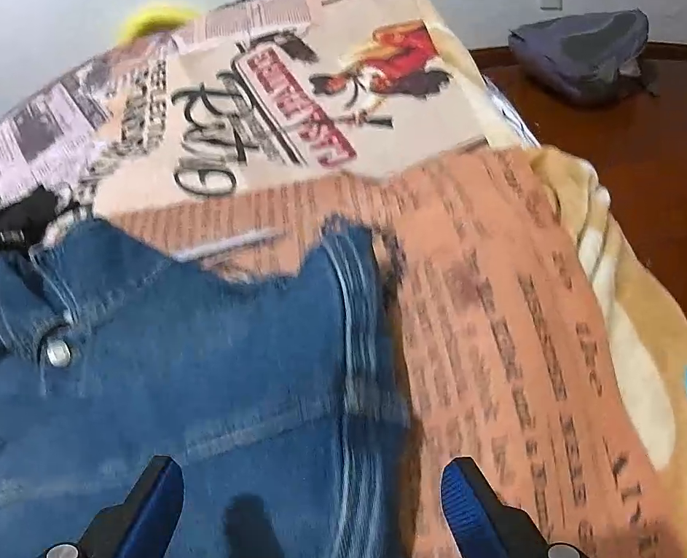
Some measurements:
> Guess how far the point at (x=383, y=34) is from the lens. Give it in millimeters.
535 mm
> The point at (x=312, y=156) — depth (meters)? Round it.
0.43 m
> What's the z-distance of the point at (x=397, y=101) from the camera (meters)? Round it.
0.46 m
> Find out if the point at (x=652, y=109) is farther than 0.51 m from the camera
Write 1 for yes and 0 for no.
1
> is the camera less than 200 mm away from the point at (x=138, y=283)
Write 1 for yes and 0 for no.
0
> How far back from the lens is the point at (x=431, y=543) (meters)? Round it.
0.13 m
